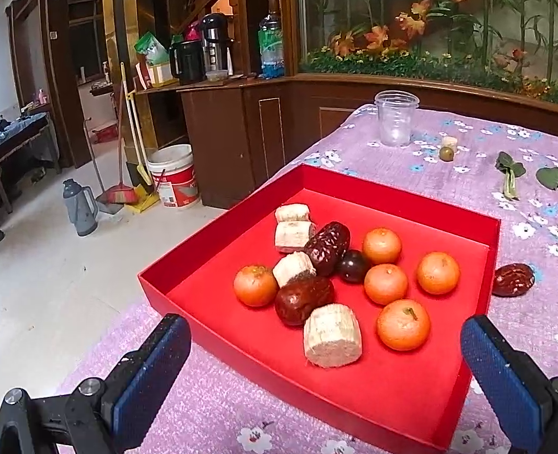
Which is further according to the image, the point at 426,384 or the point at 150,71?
the point at 150,71

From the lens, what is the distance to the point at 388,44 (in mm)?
1188

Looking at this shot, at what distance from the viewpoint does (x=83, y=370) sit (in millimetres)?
204

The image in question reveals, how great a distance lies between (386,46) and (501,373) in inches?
57.49

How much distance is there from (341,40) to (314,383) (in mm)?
1498

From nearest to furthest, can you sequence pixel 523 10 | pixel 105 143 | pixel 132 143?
pixel 523 10 < pixel 132 143 < pixel 105 143

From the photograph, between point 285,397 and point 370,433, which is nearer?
point 370,433

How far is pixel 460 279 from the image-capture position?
247mm

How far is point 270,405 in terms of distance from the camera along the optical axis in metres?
0.183

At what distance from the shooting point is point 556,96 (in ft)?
2.988

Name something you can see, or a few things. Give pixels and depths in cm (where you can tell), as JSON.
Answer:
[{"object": "red tray", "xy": [222, 256], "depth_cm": 29.7}, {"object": "clear plastic cup", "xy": [397, 125]}]

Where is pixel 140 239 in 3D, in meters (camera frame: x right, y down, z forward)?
(-0.819, 0.076, 1.764)

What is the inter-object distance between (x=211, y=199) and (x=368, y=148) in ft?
4.923

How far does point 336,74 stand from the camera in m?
1.349

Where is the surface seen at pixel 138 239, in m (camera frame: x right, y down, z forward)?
(-0.834, 0.076, 1.766)

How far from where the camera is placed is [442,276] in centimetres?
22.2

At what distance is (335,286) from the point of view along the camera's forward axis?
0.846ft

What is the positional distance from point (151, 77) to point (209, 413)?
1.994 meters
